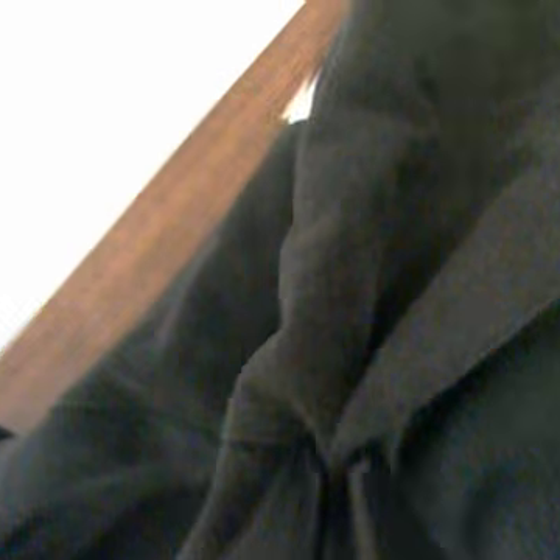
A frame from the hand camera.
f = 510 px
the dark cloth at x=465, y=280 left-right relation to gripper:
right
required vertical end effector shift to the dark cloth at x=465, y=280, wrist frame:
2 centimeters up
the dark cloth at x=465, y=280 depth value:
11 centimeters
